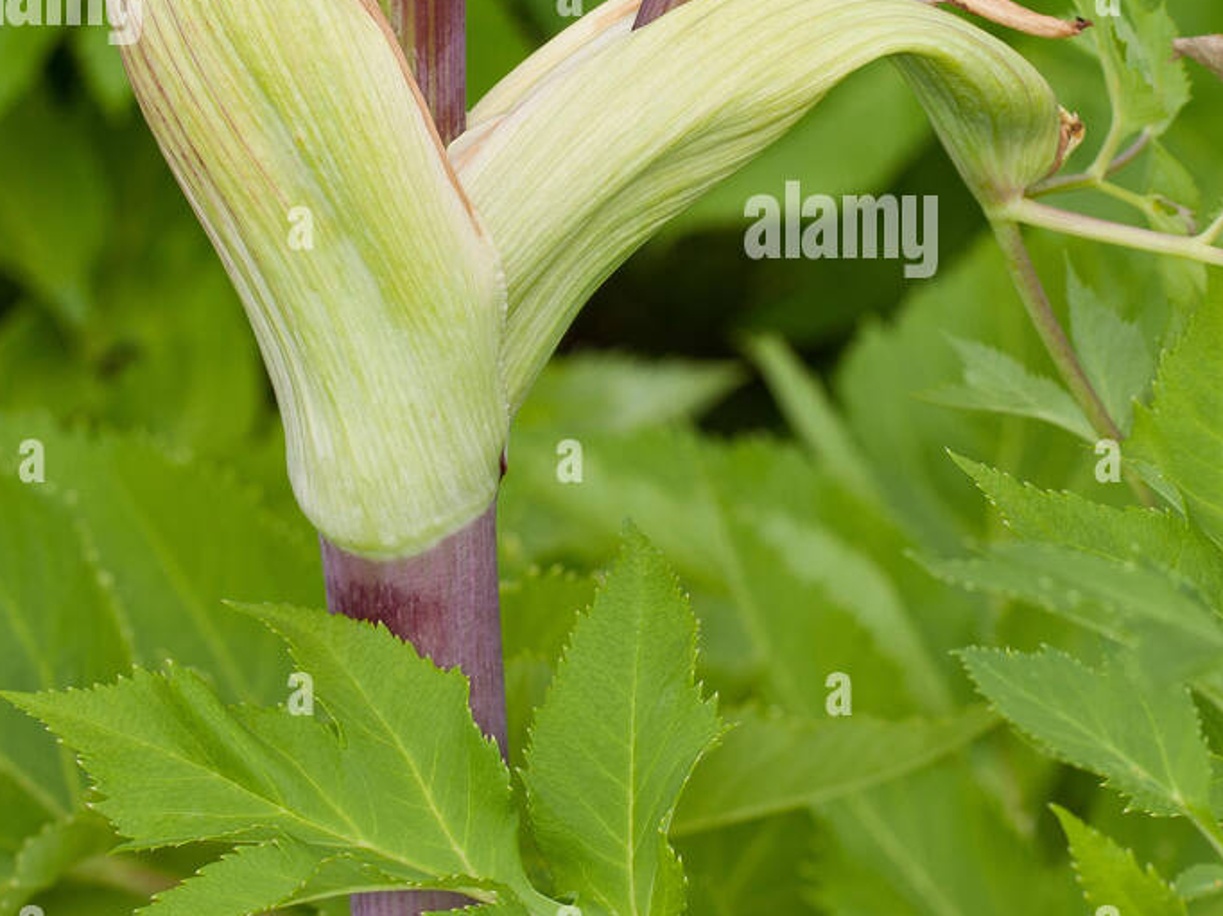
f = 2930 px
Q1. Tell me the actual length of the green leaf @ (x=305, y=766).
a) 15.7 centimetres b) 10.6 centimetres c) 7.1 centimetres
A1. b

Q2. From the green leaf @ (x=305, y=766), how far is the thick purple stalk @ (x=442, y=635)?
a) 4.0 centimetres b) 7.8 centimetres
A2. a

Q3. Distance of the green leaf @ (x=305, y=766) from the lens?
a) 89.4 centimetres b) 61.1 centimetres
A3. b

